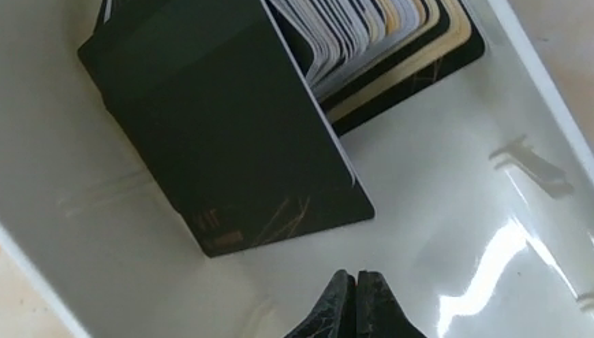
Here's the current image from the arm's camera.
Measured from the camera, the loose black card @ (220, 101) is 13.0 cm away.
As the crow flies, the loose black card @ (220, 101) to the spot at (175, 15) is 1.9 cm.
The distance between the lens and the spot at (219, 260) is 18.3 cm.
